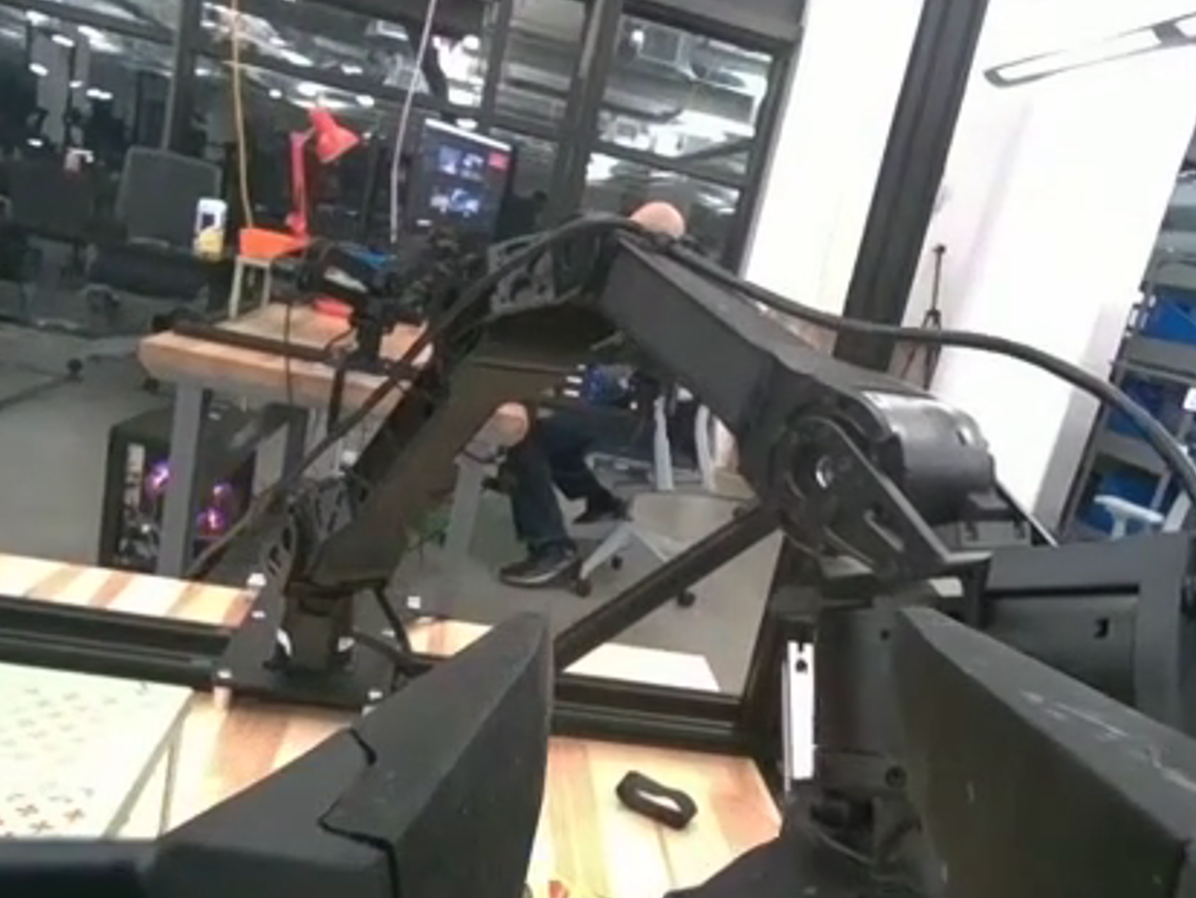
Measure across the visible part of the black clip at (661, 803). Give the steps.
Real size ≈ 5.6 cm
Endpoints: (621, 785), (692, 818)
Size in pixels = √((692 − 621)² + (818 − 785)²) = 78 px
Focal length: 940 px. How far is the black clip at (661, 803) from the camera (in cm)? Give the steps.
Distance from the camera = focal length × real size ÷ size in pixels = 940 × 5.6 ÷ 78 = 67.5 cm
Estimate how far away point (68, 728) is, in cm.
38.9
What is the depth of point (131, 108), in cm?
388.5
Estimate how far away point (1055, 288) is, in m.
4.290
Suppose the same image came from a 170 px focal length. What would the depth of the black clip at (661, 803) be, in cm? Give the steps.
Distance from the camera = focal length × real size ÷ size in pixels = 170 × 5.6 ÷ 78 = 12.2 cm
